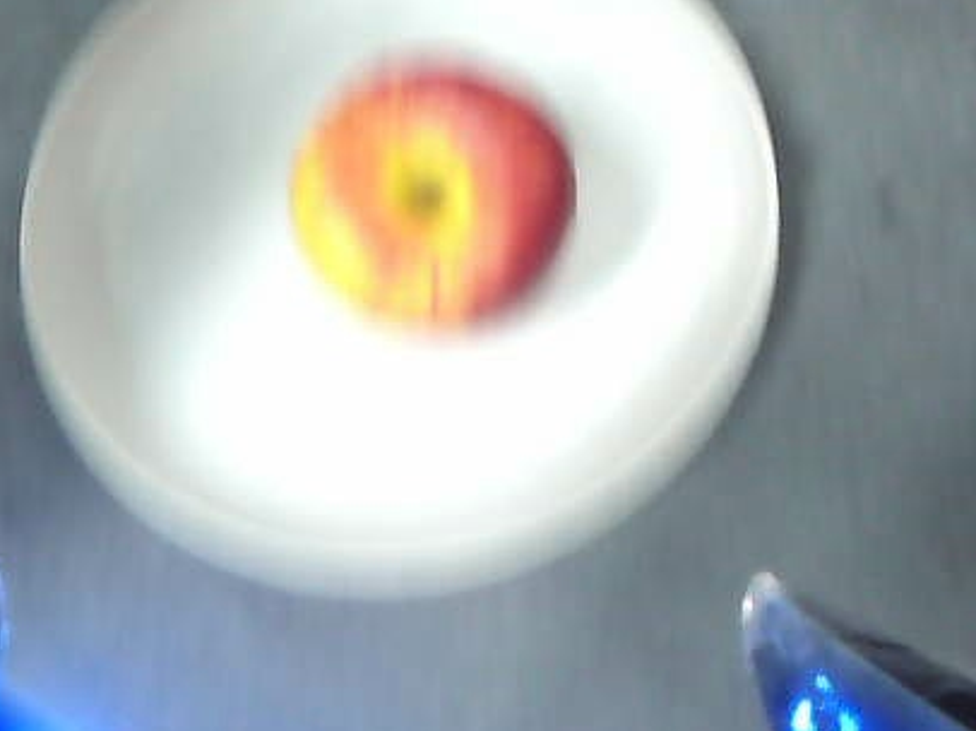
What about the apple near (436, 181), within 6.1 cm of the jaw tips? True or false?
false
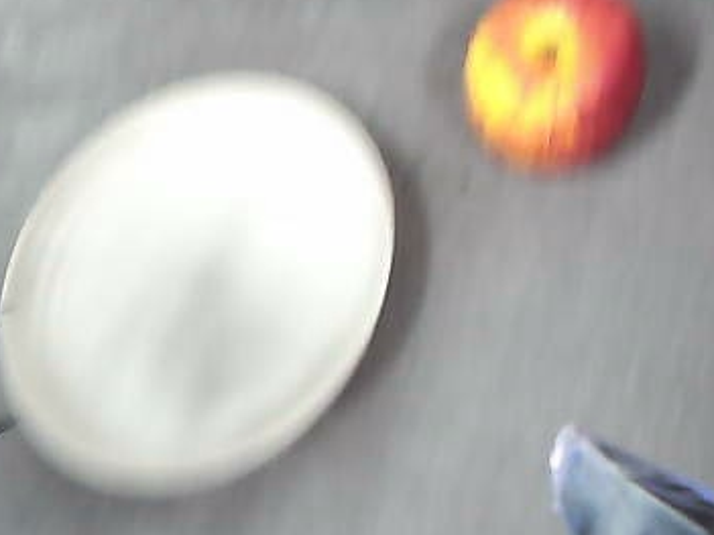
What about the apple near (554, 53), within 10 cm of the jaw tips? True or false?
false
